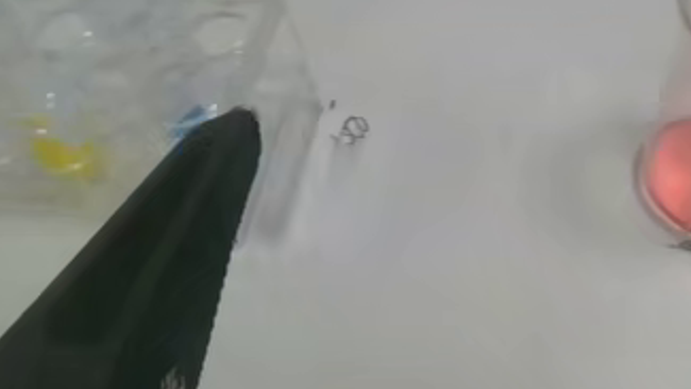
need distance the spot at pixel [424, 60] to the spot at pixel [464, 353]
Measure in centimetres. 16.9 cm
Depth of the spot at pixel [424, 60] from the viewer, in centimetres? 37.4 cm
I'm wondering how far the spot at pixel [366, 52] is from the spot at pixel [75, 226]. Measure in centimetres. 17.2 cm
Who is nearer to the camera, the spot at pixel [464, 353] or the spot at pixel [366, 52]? the spot at pixel [464, 353]
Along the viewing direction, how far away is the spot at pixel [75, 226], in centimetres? 35.1 cm
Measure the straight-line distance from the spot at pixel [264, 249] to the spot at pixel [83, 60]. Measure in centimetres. 13.5 cm
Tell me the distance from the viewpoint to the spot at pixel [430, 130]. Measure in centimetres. 34.5 cm
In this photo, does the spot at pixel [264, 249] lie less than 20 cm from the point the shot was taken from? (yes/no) no
